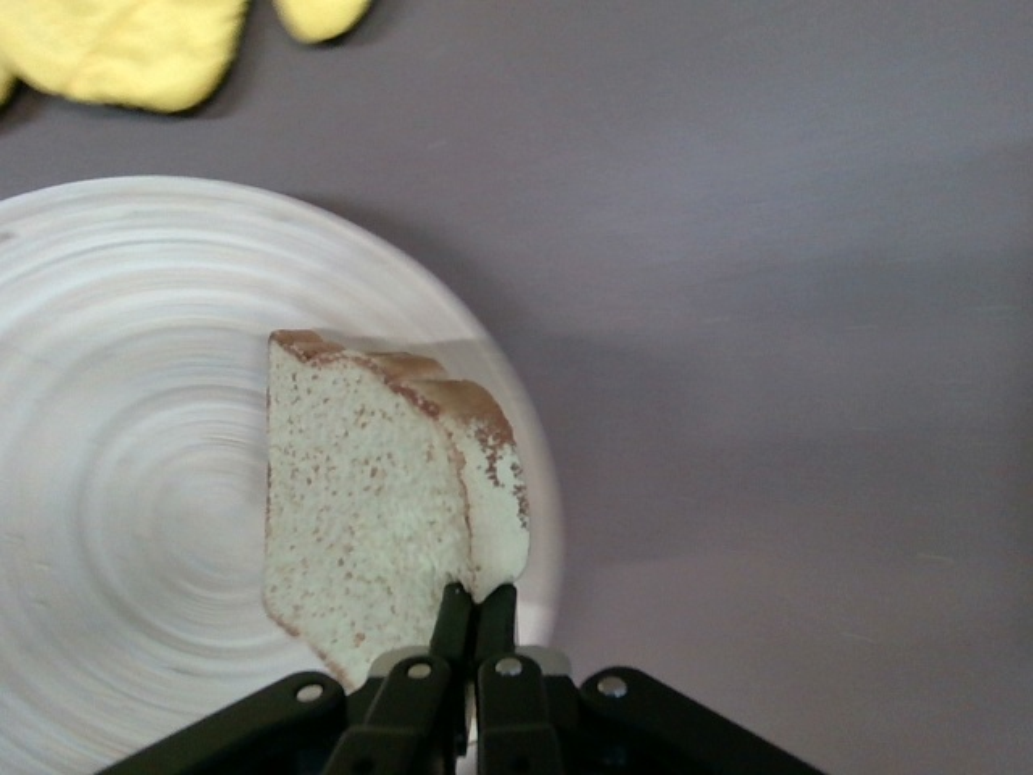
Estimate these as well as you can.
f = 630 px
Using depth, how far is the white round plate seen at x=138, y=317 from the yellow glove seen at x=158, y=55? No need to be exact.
Approximately 104 mm.
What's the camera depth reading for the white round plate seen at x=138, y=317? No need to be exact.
Approximately 252 mm.
